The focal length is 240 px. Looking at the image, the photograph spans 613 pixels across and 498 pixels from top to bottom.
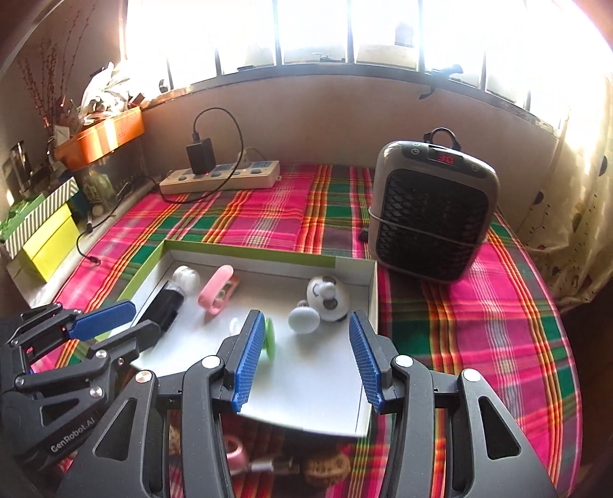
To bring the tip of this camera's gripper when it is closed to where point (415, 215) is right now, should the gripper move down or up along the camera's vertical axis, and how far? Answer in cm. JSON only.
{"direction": "up", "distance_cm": 7.2}

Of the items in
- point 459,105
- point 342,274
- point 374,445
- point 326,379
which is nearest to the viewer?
point 374,445

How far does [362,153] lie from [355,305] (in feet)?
1.14

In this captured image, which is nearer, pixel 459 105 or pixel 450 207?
pixel 450 207

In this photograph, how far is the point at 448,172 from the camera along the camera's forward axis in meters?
0.15

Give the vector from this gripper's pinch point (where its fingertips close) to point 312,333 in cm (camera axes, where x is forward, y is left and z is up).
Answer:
(6.4, -0.5, -2.9)

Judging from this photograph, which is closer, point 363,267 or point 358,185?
point 363,267

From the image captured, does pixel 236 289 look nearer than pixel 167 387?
No

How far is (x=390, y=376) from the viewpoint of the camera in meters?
0.07

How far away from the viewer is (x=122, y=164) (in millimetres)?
419

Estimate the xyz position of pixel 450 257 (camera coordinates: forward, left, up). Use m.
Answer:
(0.186, -0.133, -0.001)

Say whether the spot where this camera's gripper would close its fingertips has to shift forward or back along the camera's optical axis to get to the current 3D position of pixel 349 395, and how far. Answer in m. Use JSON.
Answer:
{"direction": "forward", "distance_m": 0.022}

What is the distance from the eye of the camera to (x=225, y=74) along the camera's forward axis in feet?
1.22

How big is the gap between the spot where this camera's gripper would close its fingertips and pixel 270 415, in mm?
84

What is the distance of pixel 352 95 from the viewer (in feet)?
1.19

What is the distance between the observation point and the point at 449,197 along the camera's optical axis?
16.0cm

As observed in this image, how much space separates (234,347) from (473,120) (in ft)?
1.75

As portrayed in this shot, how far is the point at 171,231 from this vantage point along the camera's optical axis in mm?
320

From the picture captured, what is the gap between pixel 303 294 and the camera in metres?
0.22

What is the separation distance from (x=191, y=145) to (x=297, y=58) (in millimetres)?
273

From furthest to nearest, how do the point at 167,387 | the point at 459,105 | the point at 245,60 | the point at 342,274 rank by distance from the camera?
the point at 245,60
the point at 459,105
the point at 342,274
the point at 167,387

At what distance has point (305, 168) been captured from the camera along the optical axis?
0.46 meters

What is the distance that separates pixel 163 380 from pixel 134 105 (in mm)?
619

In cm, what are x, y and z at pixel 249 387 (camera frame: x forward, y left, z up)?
(8.0, 2.1, -5.0)

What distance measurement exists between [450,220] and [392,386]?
0.16 metres

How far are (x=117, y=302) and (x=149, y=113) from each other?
0.55m

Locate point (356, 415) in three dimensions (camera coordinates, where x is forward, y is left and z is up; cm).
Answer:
(13.9, -3.7, -11.4)
